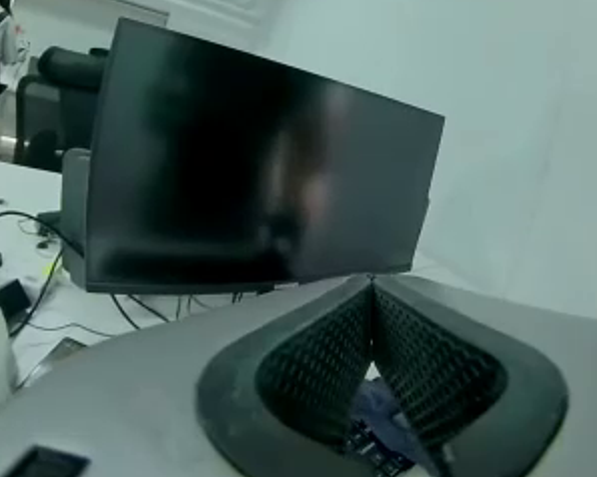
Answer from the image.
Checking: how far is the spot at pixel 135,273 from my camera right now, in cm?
40.1
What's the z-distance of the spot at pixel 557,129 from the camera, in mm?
577
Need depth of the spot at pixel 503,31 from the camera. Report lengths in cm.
63.9
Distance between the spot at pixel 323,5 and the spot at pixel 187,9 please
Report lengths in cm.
144.0
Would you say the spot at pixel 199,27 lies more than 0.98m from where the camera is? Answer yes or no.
yes
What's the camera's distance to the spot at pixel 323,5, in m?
1.539
